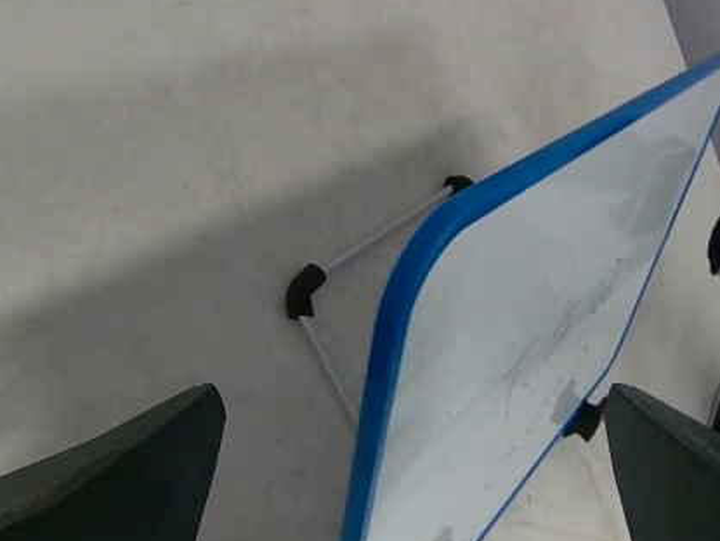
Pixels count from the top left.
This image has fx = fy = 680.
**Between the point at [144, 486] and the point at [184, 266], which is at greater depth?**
point at [184, 266]

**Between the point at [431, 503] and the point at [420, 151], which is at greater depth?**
point at [420, 151]

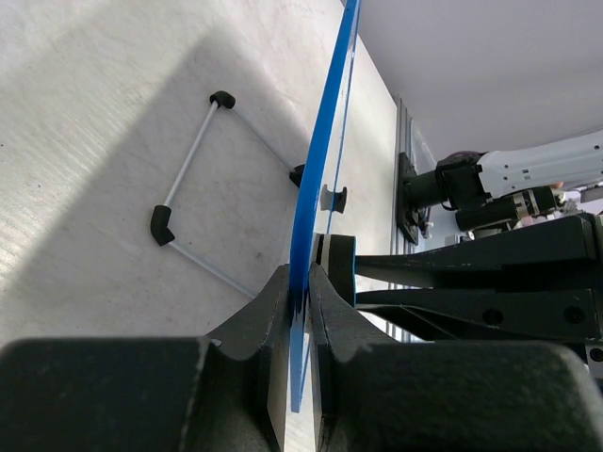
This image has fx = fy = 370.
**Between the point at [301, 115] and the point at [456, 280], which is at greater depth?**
point at [301, 115]

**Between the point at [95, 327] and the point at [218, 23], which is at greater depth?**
point at [218, 23]

